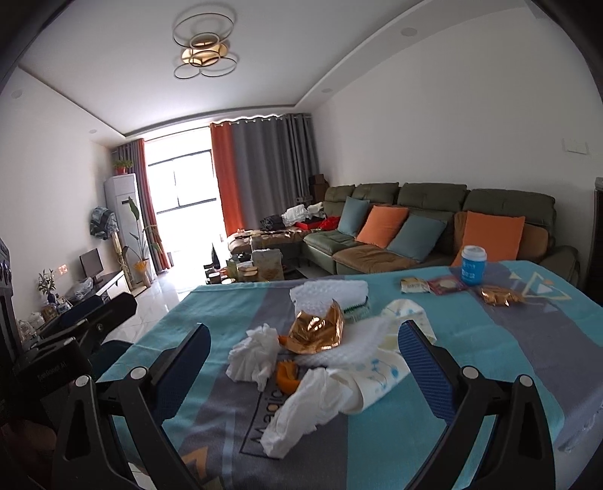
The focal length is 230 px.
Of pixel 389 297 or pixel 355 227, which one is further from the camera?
pixel 355 227

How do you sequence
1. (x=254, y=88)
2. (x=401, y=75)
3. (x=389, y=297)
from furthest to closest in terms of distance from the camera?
1. (x=254, y=88)
2. (x=401, y=75)
3. (x=389, y=297)

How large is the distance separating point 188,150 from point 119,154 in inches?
52.42

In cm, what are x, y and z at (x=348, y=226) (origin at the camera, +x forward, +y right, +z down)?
(247.4, 49.0, -37.5)

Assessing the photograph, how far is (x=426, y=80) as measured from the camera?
4.961ft

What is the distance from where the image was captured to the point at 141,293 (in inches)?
105.75

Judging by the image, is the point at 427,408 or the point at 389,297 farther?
the point at 389,297

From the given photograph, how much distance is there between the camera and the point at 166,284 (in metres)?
2.929

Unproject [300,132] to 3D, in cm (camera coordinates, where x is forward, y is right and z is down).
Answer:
(387.5, -5.9, -240.6)

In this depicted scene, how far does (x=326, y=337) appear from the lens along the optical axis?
12.06 inches

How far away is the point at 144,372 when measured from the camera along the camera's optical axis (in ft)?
0.204

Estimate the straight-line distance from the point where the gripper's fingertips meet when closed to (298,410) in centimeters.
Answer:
11.8

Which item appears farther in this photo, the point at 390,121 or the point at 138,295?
the point at 138,295

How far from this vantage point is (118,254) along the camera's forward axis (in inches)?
101.01

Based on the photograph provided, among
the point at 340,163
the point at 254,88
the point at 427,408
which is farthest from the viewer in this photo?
the point at 340,163

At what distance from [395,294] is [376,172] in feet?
8.705

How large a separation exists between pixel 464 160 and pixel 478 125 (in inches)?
14.45

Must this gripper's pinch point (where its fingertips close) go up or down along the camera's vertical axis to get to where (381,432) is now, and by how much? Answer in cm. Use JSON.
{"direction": "down", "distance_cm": 13.7}

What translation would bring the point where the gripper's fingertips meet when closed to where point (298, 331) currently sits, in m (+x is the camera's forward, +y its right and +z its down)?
(0.197, -0.008, 0.065)

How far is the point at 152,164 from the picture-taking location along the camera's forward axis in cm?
321.8

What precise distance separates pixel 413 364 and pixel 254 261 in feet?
4.453

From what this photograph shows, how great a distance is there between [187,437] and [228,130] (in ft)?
13.845

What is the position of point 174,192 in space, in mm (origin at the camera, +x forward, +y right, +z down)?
(3517, -2275, -1216)

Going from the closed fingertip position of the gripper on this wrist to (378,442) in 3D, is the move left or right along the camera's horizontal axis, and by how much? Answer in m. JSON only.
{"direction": "right", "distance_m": 0.073}

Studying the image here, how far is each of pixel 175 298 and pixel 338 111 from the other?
351.1cm

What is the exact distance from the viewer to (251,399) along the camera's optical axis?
0.798 ft

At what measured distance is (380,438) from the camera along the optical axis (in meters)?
0.171
